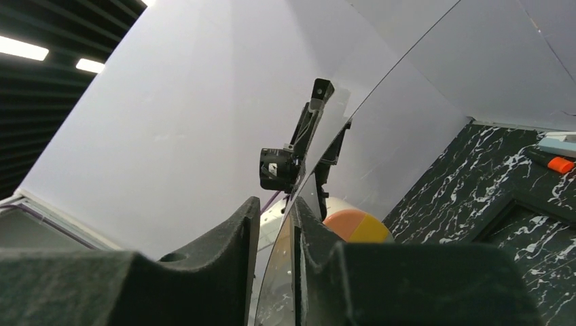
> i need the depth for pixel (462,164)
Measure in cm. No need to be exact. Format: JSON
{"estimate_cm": 82}
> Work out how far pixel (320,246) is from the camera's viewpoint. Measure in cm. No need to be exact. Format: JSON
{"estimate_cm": 8}
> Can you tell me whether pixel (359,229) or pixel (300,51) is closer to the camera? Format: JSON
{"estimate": "pixel (359,229)"}
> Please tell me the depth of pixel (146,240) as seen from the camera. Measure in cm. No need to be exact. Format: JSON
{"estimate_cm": 93}
